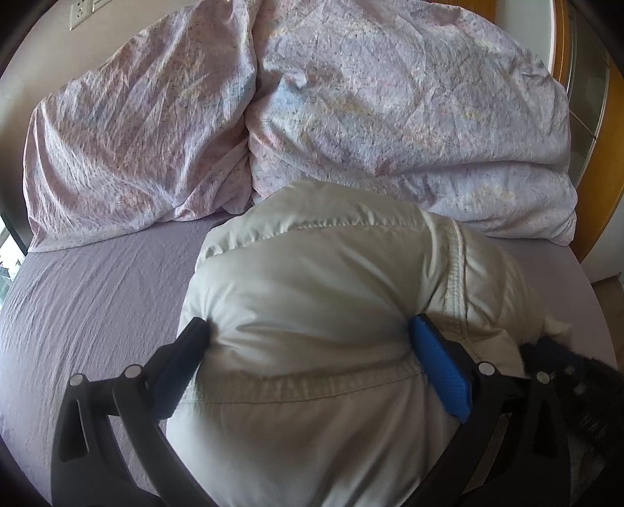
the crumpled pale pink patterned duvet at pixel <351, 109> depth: 21.3 cm
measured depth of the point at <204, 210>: 25.9 cm
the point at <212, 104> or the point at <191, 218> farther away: The point at <191, 218>
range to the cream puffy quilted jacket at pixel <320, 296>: 10.3 cm
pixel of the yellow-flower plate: Not found
